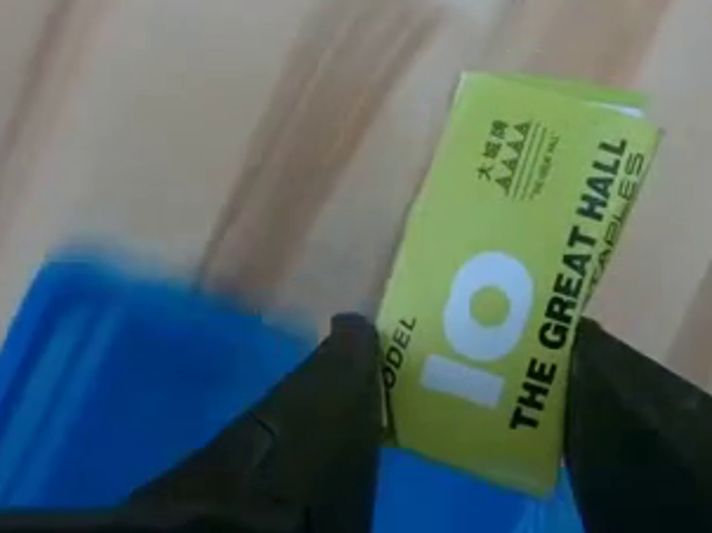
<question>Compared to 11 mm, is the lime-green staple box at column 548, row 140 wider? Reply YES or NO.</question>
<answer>YES</answer>
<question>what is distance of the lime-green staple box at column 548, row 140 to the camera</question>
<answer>102 mm</answer>
